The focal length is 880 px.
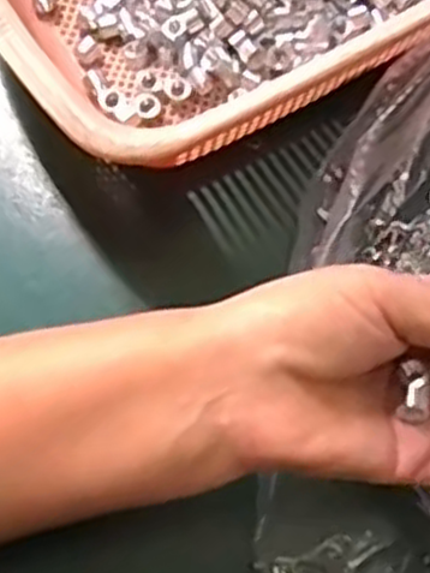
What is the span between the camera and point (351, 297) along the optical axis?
1.018 ft

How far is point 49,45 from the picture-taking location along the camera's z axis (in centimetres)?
43.6

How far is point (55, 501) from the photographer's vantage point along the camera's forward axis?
1.064ft

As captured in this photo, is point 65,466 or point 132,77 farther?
point 132,77

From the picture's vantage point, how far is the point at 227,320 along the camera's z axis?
321 millimetres

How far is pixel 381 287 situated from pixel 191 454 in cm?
8.8

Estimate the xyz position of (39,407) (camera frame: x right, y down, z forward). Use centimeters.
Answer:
(-6.1, 4.2, 31.6)

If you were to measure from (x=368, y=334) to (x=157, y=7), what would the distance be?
20.8 cm

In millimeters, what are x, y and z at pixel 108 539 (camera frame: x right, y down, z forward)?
(-44, 103, 377)

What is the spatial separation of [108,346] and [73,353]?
13 mm

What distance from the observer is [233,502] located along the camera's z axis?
38.0 cm

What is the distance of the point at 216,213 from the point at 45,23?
0.431 feet

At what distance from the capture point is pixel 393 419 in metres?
0.332

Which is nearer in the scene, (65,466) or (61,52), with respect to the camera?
(65,466)

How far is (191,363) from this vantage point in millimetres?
315

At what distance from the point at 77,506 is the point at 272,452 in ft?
0.244

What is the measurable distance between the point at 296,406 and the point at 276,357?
0.019m

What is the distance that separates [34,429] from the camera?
315 mm

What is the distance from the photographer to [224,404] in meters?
0.312

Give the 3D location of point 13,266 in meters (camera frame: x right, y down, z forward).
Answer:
(-0.094, -0.010, 0.415)
